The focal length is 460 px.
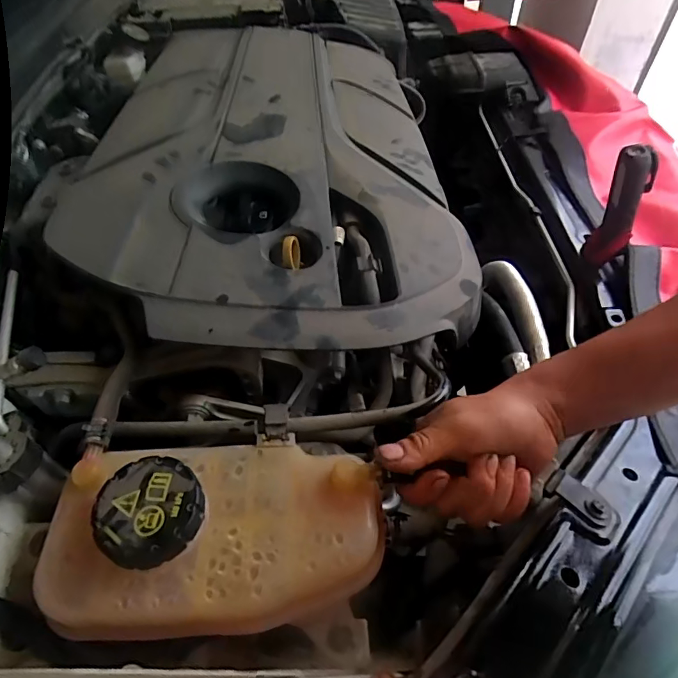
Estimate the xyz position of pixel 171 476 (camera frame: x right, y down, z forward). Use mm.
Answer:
(-112, 92, 309)

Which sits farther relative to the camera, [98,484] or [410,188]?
[410,188]

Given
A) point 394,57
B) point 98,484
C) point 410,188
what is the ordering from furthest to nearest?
1. point 394,57
2. point 410,188
3. point 98,484

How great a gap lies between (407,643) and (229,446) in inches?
11.83

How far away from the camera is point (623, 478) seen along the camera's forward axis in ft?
1.352

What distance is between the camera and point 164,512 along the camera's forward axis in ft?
0.968

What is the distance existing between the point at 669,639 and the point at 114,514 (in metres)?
0.388

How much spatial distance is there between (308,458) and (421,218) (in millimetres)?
286

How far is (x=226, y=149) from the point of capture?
51.8 cm

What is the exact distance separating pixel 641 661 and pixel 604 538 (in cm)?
7.6

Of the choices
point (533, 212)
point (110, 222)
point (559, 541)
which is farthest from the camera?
point (533, 212)

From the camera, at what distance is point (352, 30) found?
2.531 ft

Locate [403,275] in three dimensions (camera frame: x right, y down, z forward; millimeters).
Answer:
(62, -61, 447)

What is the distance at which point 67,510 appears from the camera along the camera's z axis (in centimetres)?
31.4

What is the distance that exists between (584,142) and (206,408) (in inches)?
27.84

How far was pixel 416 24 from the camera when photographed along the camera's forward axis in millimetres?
1009

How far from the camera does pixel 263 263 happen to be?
42.2 cm

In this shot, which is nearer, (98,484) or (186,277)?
(98,484)

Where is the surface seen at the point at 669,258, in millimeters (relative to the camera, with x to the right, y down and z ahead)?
(404, -98, 573)

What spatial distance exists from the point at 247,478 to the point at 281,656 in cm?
16.9

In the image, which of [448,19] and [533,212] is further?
[448,19]

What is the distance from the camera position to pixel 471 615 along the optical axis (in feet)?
1.046

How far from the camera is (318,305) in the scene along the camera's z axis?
0.404 meters
